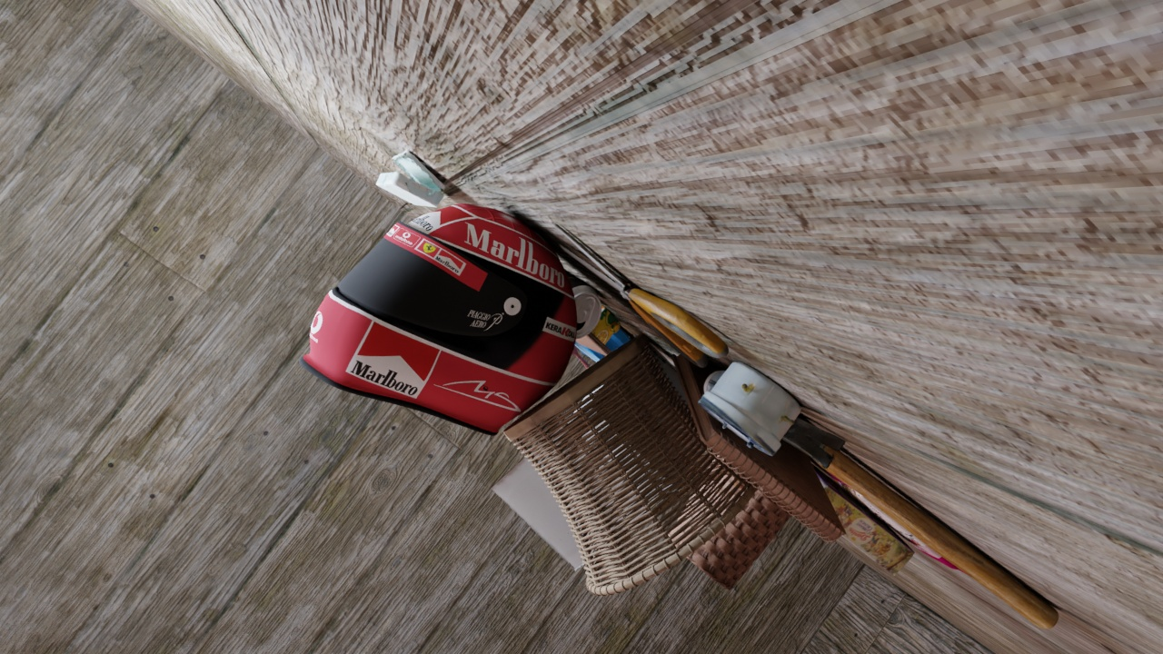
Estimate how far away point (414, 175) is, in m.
1.077
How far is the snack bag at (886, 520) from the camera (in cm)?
101.6
